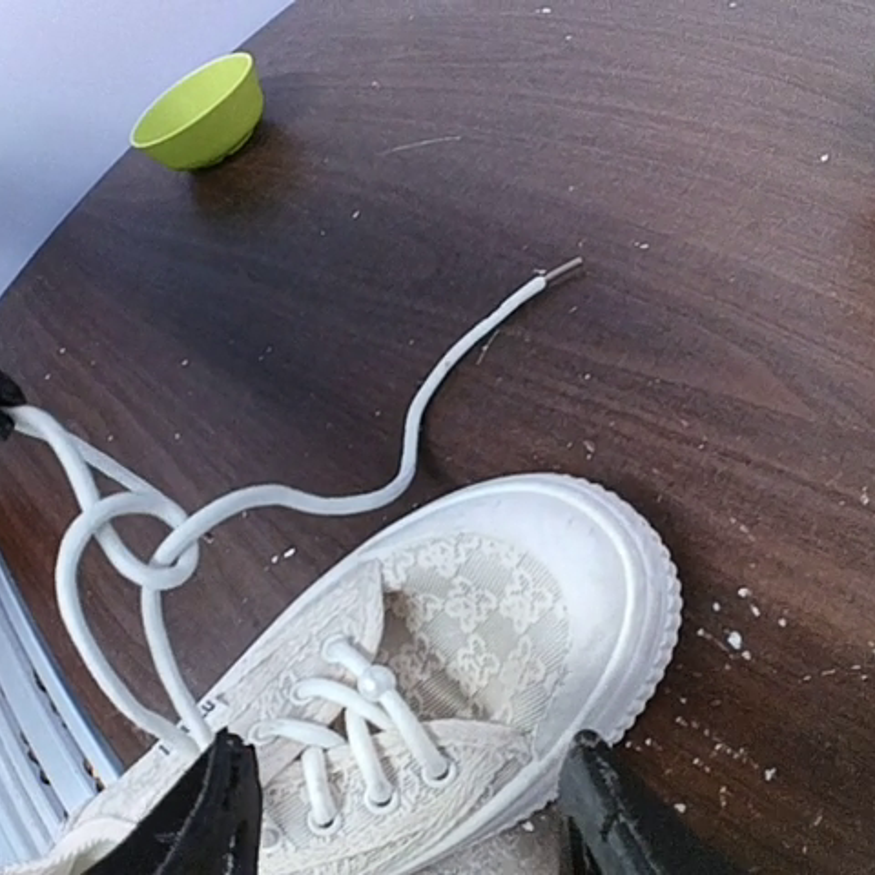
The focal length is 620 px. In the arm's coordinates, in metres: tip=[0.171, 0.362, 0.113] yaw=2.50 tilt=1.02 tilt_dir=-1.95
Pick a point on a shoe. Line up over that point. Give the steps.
Shoe: at (376, 742)
Where the gripper would land: (492, 765)
Error right in the image ≈ -0.028 m
Error up in the image ≈ 0.008 m
Image right, in the arm's axes = (cos(yaw), sin(yaw)) = (cos(2.50), sin(2.50)) = (-0.801, 0.598)
Image up, in the arm's axes = (-sin(yaw), cos(yaw)) = (-0.598, -0.801)
Move = error right × image right + error up × image up = -0.028 × (-0.801, 0.598) + 0.008 × (-0.598, -0.801) = (0.018, -0.023) m
Goal = tip + move = (0.171, 0.362) + (0.018, -0.023) = (0.189, 0.339) m
Length of the move = √(0.018² + (-0.023)²) = 0.029 m
Lined up before the move (within 0.02 m)? 0.029 ≥ 0.02, so no
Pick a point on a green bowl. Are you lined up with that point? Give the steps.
Green bowl: at (201, 119)
Where the gripper would land: (492, 765)
Error right in the image ≈ -0.162 m
Error up in the image ≈ 0.386 m
Image right, in the arm's axes = (cos(yaw), sin(yaw)) = (cos(2.50), sin(2.50)) = (-0.801, 0.598)
Image up, in the arm's axes = (-sin(yaw), cos(yaw)) = (-0.598, -0.801)
Move = error right × image right + error up × image up = -0.162 × (-0.801, 0.598) + 0.386 × (-0.598, -0.801) = (-0.101, -0.406) m
Goal = tip + move = (0.171, 0.362) + (-0.101, -0.406) = (0.070, -0.044) m
Length of the move = √((-0.101)² + (-0.406)²) = 0.418 m
Lined up (within 0.02 m)? 0.418 ≥ 0.02, so no
